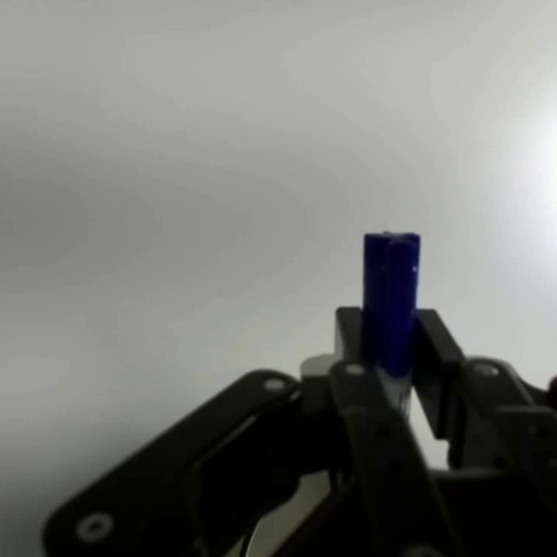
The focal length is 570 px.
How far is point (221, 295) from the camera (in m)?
0.31
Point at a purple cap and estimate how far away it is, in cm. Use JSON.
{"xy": [391, 298], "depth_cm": 14.7}
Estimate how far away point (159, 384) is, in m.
0.30
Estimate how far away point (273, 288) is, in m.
0.33
